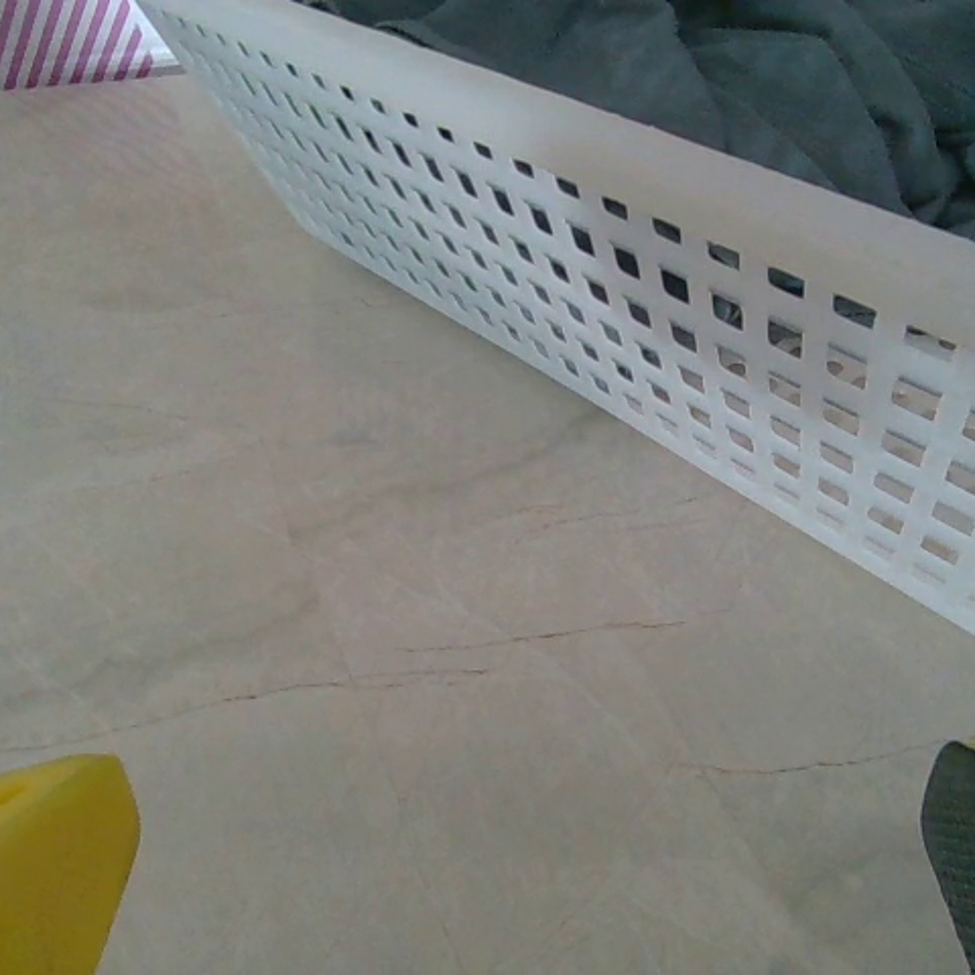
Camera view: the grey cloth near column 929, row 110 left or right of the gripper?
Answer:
Right
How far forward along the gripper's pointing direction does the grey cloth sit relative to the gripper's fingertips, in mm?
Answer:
198mm
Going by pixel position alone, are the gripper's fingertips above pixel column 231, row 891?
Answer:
Yes
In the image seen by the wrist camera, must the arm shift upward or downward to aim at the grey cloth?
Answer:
Up
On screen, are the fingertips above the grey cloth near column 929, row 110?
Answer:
No
